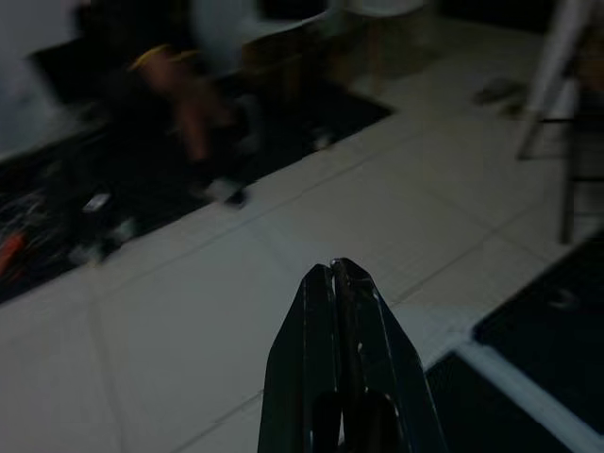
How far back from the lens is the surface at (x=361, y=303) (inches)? Somewhere near 3 inches.
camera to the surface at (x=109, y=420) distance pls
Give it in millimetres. It's about 869 millimetres away.
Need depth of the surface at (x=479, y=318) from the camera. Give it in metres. The camera is 0.92 metres from the surface at (x=479, y=318).
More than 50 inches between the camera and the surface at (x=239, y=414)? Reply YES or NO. NO
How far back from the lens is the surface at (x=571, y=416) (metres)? About 0.77 metres from the camera.
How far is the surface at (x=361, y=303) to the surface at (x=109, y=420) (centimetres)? Just about 100 centimetres.
